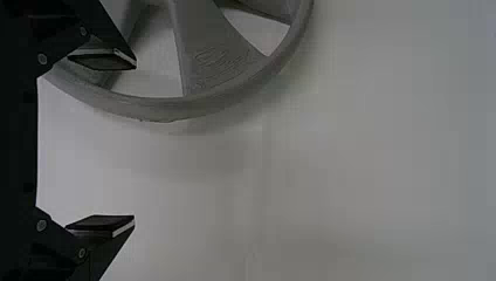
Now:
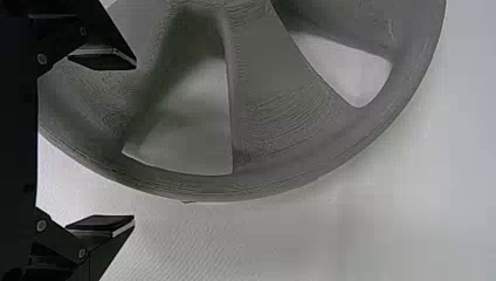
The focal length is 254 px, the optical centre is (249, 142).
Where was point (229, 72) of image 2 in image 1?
[173, 32]
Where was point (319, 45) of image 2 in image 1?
[239, 15]
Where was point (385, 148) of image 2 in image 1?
[291, 85]
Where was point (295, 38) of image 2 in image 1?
[221, 11]
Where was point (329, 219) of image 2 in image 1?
[255, 136]
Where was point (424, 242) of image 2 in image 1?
[322, 148]
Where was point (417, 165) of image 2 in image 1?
[314, 96]
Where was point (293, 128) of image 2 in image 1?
[220, 69]
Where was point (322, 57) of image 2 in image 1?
[242, 24]
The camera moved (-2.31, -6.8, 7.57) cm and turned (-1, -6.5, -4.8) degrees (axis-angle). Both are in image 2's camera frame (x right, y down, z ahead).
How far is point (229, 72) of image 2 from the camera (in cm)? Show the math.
Match in image 1: (173, 32)
Lens distortion: small
Corrected for the turn = (173, 32) rotated by (1, 6.5, 4.8) degrees = (212, 25)
Disparity in y = 25 - 72 = -47 px
Pixels from centre = 25 - 142 = -117 px
Depth = (focal length × move down - pixels from centre × move ahead) / disparity = (254 × (-6.8) - (-117) × 7.57) / (-47) = (-1727.2 - (-885.69)) / (-47) = -841.51 / (-47) = 17.9 cm
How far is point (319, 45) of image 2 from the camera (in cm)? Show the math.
Match in image 1: (239, 15)
Lens distortion: small
Corrected for the turn = (239, 15) rotated by (1, 6.5, 4.8) degrees = (279, 10)
Disparity in x = 279 - 319 = -40 px
Pixels from centre = 279 - 249 = 30 px
Depth = (focal length × move right - pixels from centre × move ahead) / disparity = (254 × (-2.31) - 30 × 7.57) / (-40) = (-586.74 - 227.1) / (-40) = -813.84 / (-40) = 20.3 cm
